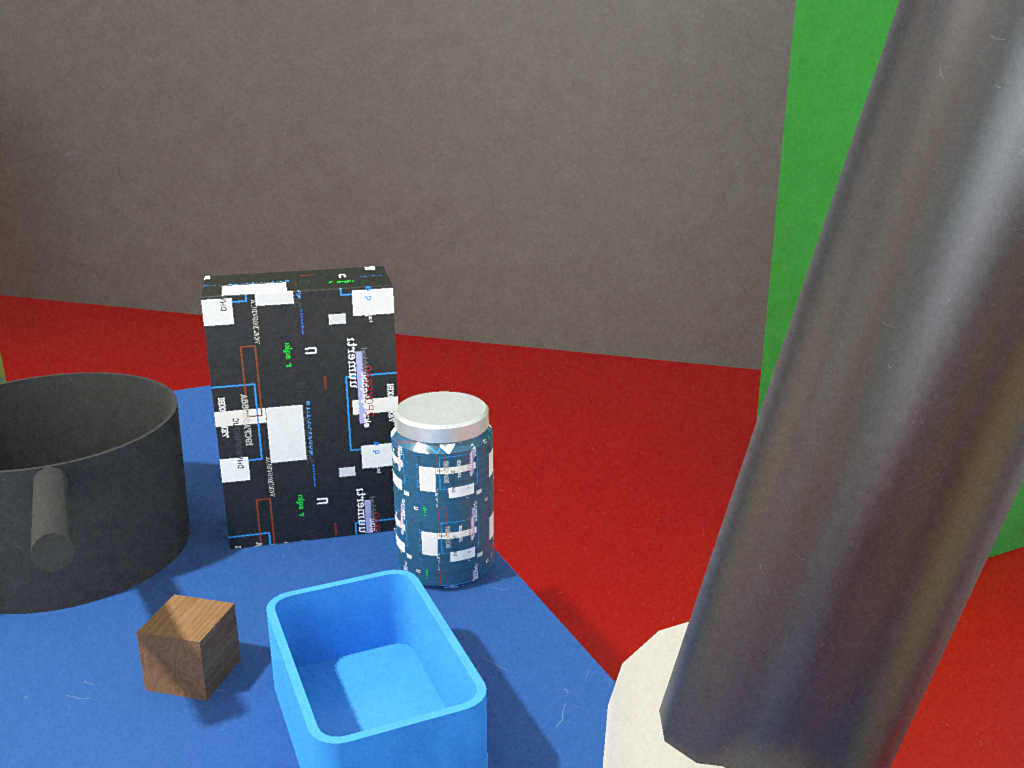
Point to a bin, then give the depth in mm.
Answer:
[375,677], 654 mm

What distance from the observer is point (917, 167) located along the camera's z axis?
0.198m

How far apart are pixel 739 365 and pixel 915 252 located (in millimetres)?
2838

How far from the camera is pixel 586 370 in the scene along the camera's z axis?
116.41 inches

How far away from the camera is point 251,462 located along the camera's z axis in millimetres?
791

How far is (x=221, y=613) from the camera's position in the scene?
2.133 feet

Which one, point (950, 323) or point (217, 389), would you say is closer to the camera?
point (950, 323)

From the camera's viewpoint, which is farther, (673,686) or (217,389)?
(217,389)

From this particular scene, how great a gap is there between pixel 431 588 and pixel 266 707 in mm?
166

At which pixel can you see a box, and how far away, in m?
(303, 402), 0.783 m

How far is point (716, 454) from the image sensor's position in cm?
240.7

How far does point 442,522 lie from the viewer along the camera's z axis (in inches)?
28.82

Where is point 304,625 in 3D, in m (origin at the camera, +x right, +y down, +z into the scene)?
(-0.136, 0.158, 0.655)

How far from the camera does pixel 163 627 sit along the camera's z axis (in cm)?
63.6

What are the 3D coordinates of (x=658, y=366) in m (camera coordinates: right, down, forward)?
(0.437, -0.052, 2.989)

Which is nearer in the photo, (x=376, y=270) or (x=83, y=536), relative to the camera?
(x=83, y=536)

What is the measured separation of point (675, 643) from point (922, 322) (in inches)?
5.68

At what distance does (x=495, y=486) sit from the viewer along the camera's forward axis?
88.54 inches

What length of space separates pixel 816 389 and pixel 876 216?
3.9cm
